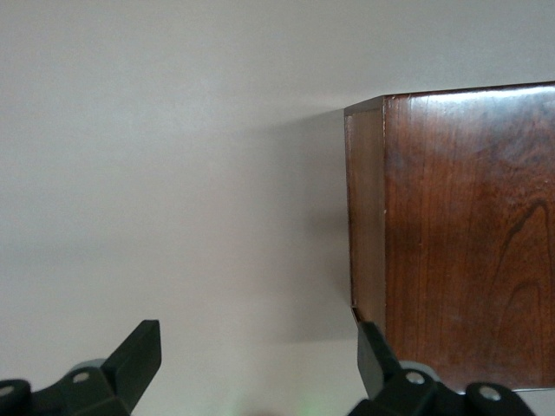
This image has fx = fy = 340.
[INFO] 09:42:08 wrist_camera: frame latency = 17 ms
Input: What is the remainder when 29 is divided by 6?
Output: Five
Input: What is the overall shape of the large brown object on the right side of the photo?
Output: Boxy, with flat sides
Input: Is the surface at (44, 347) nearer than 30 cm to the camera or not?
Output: nope
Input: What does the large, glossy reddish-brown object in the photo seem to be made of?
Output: Polished or varnished wood
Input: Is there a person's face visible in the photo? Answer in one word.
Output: No
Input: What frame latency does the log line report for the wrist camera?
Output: The reported frame latency is 17 ms.
